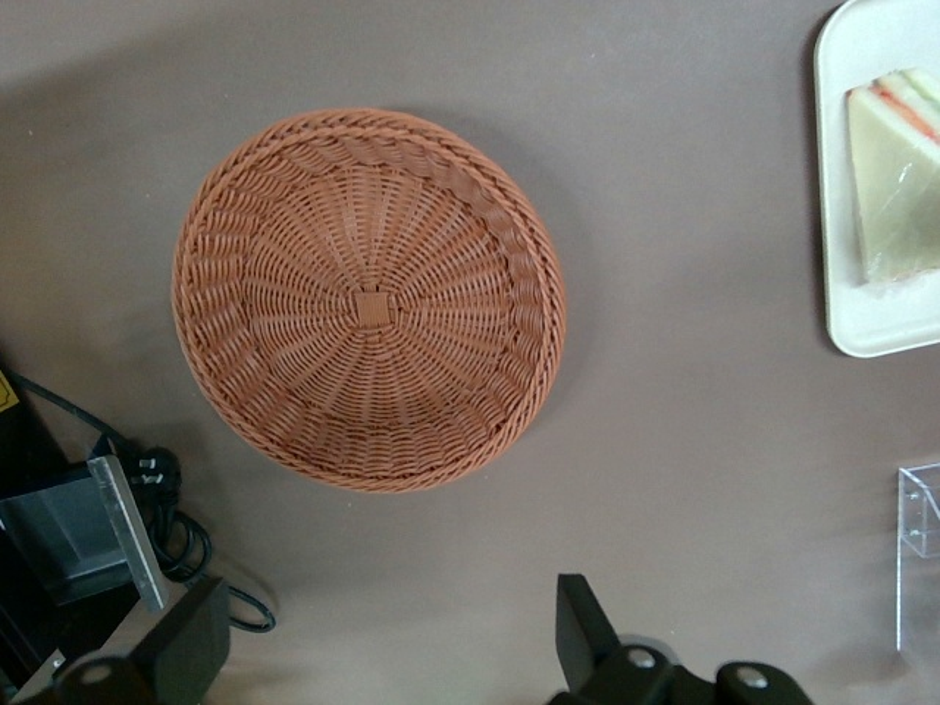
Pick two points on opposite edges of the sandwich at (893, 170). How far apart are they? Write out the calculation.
Actual size: about 14.8 cm
Opposite edges: (893, 72), (893, 281)
Size in pixels = 281 - 72 = 209 px
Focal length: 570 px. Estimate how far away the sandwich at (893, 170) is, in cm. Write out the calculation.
Distance = focal length * actual size / size in pixels = 570 * 14.8 / 209 = 40.4 cm
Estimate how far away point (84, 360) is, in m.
0.50
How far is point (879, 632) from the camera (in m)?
0.57
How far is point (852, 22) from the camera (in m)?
0.39
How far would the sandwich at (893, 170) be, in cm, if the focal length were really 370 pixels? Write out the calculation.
Distance = focal length * actual size / size in pixels = 370 * 14.8 / 209 = 26.2 cm
